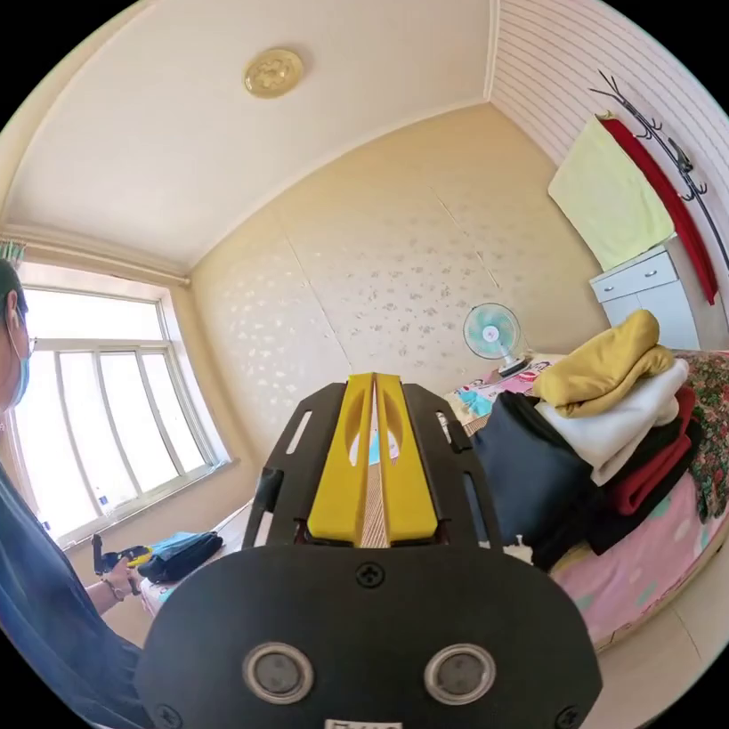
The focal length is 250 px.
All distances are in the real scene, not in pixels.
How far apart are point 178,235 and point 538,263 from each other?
10.653 feet

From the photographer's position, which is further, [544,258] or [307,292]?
[307,292]

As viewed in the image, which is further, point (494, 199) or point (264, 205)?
point (264, 205)

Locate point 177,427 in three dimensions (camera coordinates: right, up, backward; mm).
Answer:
(-1656, -528, -1800)

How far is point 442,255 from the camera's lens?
5.728 feet

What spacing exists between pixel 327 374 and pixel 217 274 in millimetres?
1659

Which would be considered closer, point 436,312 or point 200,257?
point 436,312

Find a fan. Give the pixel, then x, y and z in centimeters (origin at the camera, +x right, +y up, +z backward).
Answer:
(492, 334), at (78.7, 19.5, -141.9)

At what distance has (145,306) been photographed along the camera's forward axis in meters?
1.952

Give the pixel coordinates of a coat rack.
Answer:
[699,190]

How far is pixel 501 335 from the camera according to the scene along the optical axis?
1397 mm

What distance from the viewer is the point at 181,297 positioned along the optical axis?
2268 mm

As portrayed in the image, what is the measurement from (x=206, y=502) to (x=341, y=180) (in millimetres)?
2879

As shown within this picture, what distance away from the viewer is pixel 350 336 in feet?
6.450

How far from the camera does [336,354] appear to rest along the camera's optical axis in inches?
78.75

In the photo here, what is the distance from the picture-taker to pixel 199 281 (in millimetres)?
2392

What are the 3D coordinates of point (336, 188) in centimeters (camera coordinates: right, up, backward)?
(-24.6, 158.3, -193.7)

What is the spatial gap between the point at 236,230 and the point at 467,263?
2275 millimetres

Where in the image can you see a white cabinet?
[645,289]

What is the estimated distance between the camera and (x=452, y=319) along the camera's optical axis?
5.762ft
